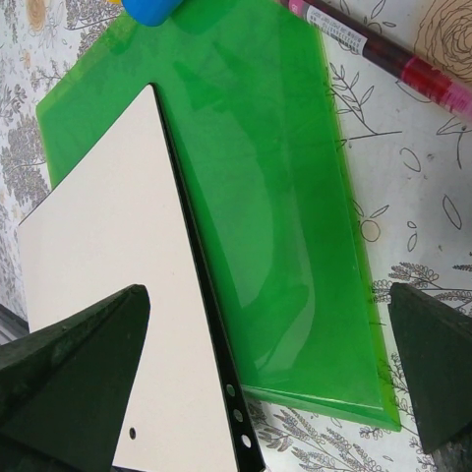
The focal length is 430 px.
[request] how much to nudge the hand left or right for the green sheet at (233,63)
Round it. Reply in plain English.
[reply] The off-center distance of the green sheet at (233,63) from the gripper centerline is 2 cm to the left.
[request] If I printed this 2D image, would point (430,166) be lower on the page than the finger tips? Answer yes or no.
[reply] No.
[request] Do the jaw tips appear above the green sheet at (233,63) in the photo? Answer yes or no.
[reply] No.
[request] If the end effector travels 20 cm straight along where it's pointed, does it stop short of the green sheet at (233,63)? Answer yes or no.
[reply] No.
